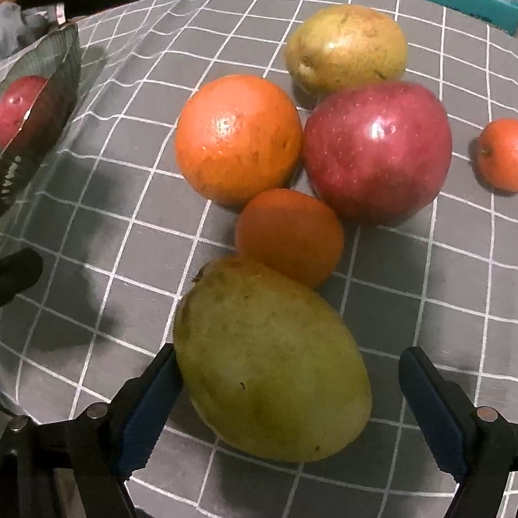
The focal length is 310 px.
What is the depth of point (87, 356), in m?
0.133
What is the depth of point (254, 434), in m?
0.080
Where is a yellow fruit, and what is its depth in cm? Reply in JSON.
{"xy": [272, 365], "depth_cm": 7.9}
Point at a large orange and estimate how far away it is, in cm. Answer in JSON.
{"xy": [238, 130], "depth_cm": 10.9}
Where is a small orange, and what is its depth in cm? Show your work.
Location: (285, 229)
Opposite edges: (242, 212), (341, 255)
Span in the image = √((341 − 242)² + (255 − 212)²) = 108 px
Real span ≈ 4.4 cm
Depth = focal length × real span ÷ span in the image = 310 × 4.4 ÷ 108 = 12.6 cm
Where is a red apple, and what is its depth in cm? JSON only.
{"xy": [376, 144], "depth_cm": 10.0}
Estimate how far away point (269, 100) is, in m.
0.111
